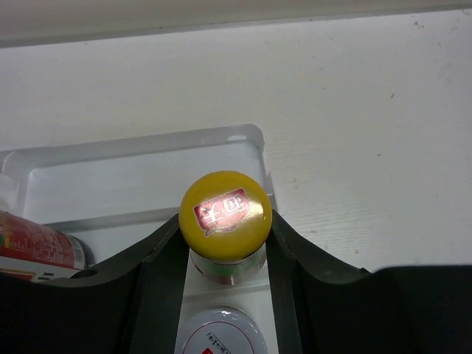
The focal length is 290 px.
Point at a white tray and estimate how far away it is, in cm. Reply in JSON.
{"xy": [107, 193], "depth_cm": 31.1}
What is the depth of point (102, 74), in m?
0.377
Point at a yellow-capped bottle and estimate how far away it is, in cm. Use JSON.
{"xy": [225, 212], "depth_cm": 11.4}
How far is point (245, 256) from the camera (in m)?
0.112
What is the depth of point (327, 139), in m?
0.341
